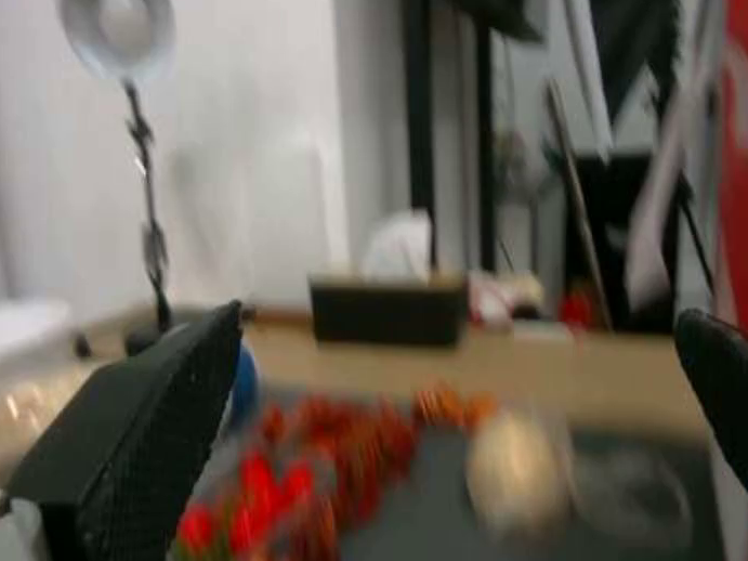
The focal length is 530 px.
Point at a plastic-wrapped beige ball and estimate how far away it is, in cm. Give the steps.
Location: (516, 475)
Edges: (466, 472), (566, 472)
Size in pixels = 566 - 466 = 100 px
True size ≈ 8.1 cm
Depth = focal length · true size / size in pixels = 530 · 8.1 / 100 = 42.9 cm
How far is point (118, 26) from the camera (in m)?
0.65
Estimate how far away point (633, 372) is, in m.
0.67
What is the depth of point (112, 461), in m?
0.08
